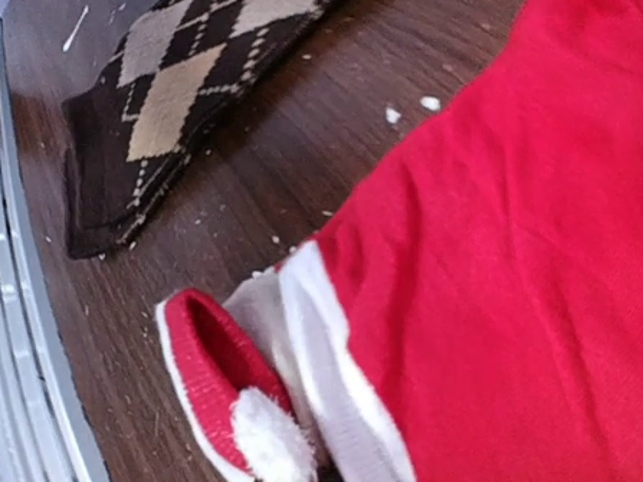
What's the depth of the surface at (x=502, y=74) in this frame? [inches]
The surface at (x=502, y=74) sits about 3.5 in away.

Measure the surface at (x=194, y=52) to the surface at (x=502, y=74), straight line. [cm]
Approximately 10.5 cm.

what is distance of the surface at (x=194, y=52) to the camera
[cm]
Depth: 15.2 cm.

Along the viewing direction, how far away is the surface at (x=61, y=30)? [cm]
28.6 cm, roughly.

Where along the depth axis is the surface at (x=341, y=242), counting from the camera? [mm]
Around 104 mm.

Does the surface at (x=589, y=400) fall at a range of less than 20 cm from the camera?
Yes.

